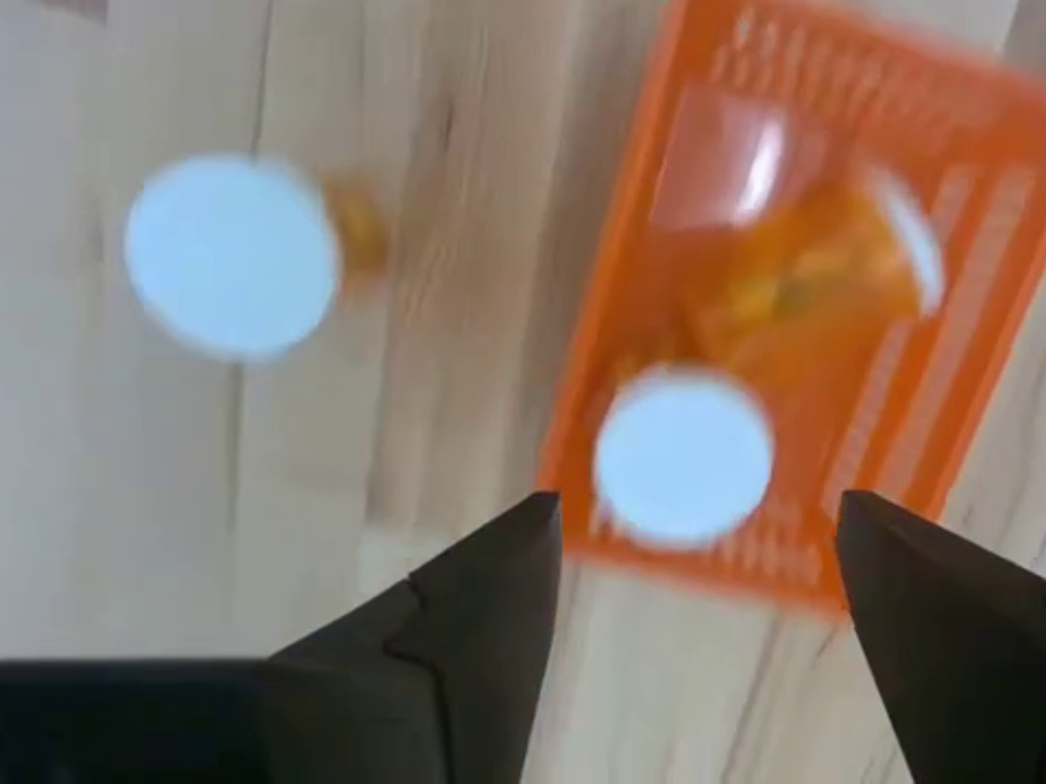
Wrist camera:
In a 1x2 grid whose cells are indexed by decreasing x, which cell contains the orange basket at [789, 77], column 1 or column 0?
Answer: column 0
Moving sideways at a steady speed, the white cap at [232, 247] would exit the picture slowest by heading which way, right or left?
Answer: right
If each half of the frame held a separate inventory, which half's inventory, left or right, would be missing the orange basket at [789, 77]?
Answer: left
